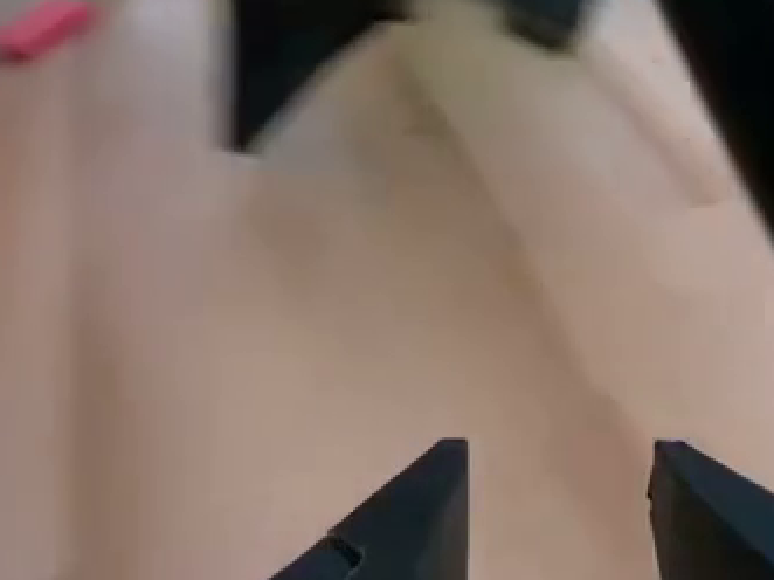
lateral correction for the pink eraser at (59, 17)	left
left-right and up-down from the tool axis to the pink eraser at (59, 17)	20.7 cm to the left and 7.2 cm up
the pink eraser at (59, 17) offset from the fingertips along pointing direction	27.1 cm
